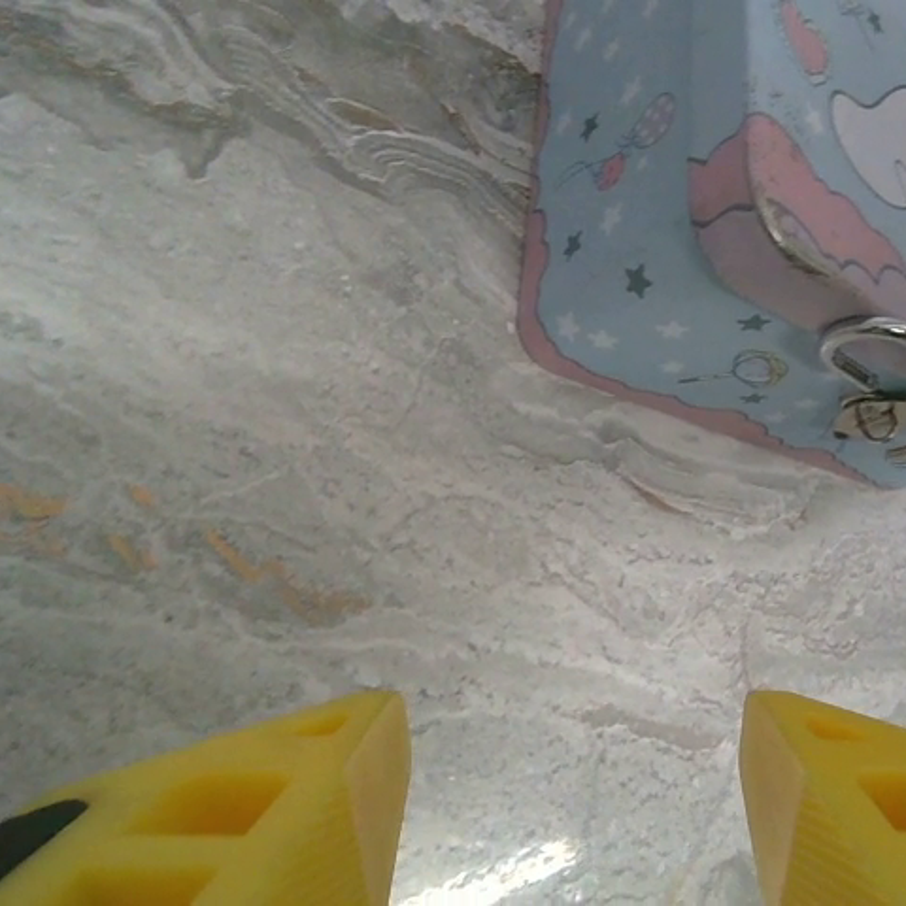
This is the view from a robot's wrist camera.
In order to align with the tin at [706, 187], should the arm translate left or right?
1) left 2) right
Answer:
2) right
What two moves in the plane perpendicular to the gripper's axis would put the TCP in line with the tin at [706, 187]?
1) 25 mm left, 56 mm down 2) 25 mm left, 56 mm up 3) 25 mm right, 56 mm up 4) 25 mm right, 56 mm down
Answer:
3) 25 mm right, 56 mm up
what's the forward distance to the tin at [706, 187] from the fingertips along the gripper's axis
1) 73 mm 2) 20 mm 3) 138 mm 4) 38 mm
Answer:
1) 73 mm
